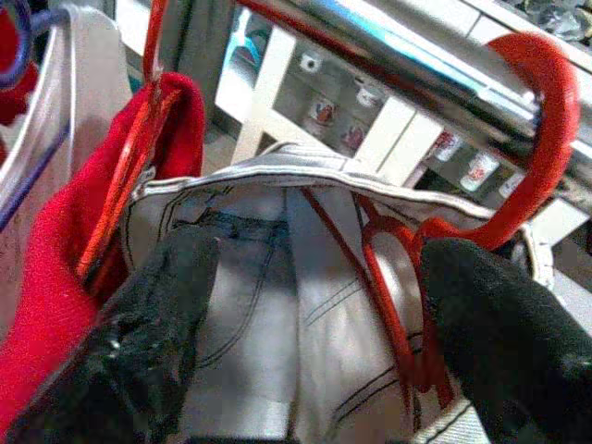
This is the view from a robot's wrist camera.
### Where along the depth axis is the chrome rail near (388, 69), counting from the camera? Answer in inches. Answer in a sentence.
Measured from the camera, the chrome rail near (388, 69) is 4.0 inches away.

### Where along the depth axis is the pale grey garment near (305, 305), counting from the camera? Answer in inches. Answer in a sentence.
Measured from the camera, the pale grey garment near (305, 305) is 7.6 inches away.

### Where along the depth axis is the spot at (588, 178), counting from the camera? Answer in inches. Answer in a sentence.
Measured from the camera, the spot at (588, 178) is 3.5 inches away.

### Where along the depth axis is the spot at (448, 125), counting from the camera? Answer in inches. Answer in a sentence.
Measured from the camera, the spot at (448, 125) is 4.1 inches away.

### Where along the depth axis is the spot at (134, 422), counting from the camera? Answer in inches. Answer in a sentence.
Measured from the camera, the spot at (134, 422) is 2.4 inches away.

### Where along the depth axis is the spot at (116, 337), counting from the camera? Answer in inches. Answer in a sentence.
Measured from the camera, the spot at (116, 337) is 2.3 inches away.

